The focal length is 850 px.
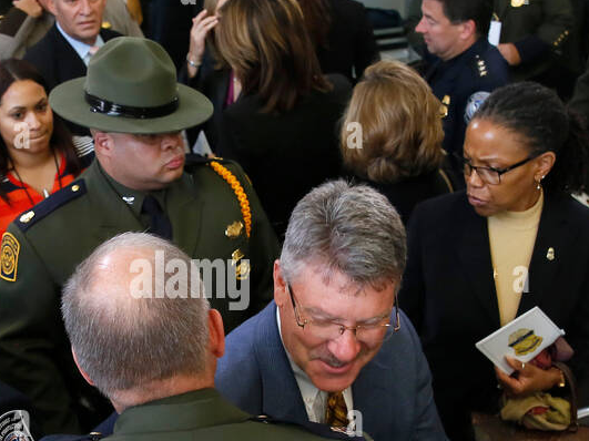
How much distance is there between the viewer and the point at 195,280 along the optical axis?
1720 millimetres

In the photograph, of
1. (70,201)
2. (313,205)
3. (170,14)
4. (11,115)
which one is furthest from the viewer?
(170,14)

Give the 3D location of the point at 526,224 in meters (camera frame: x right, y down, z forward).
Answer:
(0.70, 0.02, 2.73)

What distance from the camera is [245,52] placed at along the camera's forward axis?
346 centimetres

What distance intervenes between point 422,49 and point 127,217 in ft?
11.6

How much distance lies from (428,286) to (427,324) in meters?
0.13

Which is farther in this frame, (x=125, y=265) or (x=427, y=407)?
(x=427, y=407)

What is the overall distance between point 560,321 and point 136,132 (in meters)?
1.43

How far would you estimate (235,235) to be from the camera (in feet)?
8.87

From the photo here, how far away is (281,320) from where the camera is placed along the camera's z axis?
80.6 inches

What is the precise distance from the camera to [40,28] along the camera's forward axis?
456cm

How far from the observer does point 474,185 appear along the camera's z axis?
268 cm

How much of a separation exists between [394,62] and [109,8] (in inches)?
83.5

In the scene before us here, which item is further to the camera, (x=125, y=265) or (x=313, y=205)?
(x=313, y=205)

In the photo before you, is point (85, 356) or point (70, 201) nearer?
point (85, 356)

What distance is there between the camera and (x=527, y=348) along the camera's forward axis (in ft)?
8.14

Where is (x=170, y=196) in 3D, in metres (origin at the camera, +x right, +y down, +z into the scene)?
(-0.39, -0.07, 2.64)

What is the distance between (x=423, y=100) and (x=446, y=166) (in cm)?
85

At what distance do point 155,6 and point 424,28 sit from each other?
2.36m

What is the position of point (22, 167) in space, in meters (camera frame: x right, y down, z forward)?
(-1.03, -0.20, 3.18)

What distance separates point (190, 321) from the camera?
1.52 metres

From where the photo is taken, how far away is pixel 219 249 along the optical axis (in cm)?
267

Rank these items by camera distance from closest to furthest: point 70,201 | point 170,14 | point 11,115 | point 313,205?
1. point 313,205
2. point 70,201
3. point 11,115
4. point 170,14
